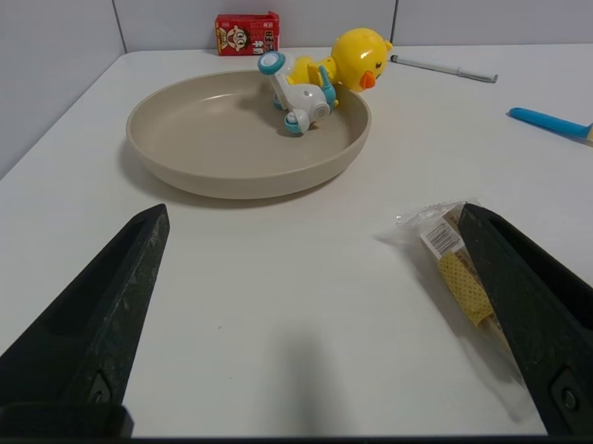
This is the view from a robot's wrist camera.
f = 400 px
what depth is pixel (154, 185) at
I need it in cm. 32.3 cm
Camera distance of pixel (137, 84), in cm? 49.1 cm
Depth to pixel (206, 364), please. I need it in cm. 20.5 cm
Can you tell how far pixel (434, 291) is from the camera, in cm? 23.9 cm
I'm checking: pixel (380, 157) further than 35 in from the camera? no
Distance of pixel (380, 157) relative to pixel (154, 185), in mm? 195 mm
